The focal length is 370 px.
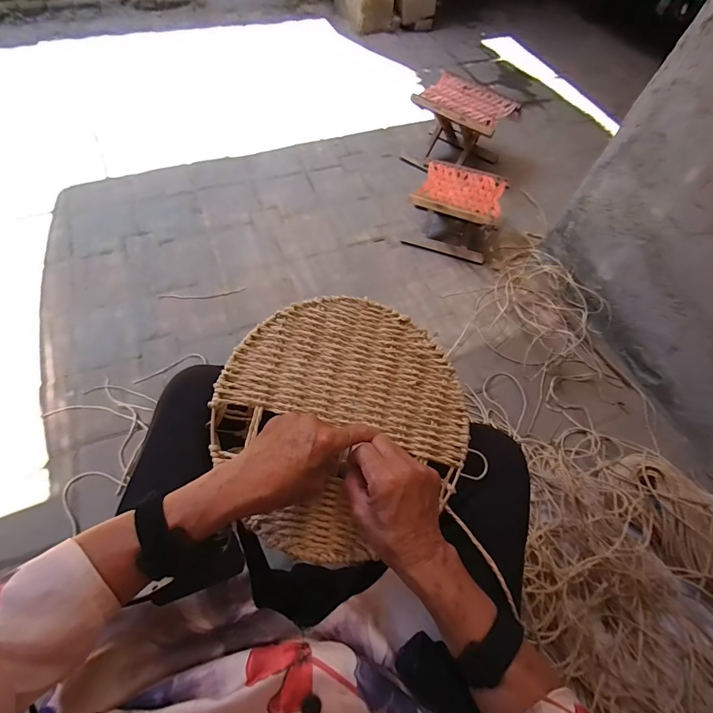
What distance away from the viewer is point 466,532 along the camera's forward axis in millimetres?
389

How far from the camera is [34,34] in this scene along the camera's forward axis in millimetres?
1866

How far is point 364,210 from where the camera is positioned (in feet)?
4.494

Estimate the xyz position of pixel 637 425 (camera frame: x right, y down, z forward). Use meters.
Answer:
(0.800, 0.196, 1.040)

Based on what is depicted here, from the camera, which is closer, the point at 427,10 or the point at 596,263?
the point at 596,263

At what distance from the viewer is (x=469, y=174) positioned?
1209 millimetres

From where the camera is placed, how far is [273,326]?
0.420 metres

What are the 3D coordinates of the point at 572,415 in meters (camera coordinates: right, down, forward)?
(0.608, 0.165, 1.030)

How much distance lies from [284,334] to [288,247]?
0.880 meters

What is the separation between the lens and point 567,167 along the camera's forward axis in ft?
4.971

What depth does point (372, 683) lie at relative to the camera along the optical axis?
0.240m

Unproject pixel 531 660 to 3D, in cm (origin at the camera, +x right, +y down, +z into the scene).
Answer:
(13.7, 23.8, 28.6)

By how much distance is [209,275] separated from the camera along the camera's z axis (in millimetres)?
1144

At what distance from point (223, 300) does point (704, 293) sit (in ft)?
4.153

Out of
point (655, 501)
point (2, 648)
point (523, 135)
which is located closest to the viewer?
point (2, 648)

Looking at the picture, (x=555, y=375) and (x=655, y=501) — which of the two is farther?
(x=555, y=375)

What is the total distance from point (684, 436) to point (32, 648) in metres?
1.346

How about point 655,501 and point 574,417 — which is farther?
point 574,417

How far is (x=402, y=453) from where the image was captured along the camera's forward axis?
1.150 feet

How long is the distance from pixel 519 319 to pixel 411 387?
87.2 cm

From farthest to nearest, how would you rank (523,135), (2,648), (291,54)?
1. (291,54)
2. (523,135)
3. (2,648)

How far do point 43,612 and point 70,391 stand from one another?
86.3 cm

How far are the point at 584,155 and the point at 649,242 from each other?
2.724 feet
